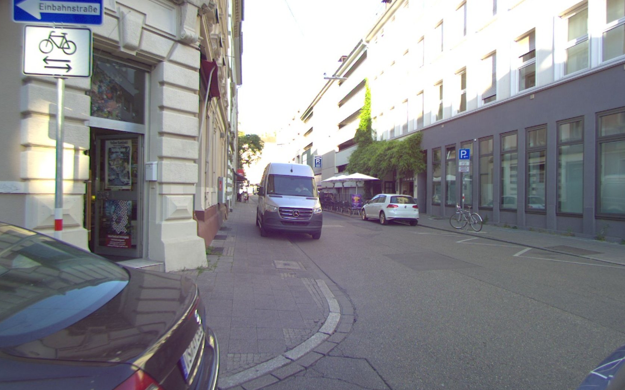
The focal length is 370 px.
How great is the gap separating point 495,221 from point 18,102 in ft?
54.7

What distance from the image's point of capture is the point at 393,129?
27.7 metres

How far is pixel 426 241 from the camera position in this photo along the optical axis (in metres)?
11.1

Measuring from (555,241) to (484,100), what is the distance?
8.30 metres

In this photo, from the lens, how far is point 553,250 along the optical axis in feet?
32.3

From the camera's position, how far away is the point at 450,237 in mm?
12388

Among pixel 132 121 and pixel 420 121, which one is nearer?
pixel 132 121

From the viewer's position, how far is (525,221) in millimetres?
14624

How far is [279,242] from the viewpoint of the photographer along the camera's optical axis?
10881 mm

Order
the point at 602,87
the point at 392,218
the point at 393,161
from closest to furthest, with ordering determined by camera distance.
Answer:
the point at 602,87 → the point at 392,218 → the point at 393,161

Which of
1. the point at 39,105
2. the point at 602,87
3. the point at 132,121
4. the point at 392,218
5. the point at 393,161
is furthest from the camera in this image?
the point at 393,161

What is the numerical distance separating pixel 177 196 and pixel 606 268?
8396 mm

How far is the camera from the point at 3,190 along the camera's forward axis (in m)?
4.69

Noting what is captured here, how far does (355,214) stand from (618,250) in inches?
551

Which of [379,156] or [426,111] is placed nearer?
[426,111]

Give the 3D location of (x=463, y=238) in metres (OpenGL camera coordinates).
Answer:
(4.85, -1.34, -11.97)

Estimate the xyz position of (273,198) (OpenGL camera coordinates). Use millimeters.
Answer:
(-1239, -105, -11739)

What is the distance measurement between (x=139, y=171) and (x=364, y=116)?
89.0 ft

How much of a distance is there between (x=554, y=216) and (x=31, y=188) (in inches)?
589

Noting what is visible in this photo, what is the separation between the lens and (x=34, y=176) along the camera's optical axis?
4.67 m

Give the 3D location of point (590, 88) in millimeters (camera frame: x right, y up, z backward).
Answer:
(8867, 3273, -11917)

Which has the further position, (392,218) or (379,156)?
(379,156)

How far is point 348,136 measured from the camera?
3863cm
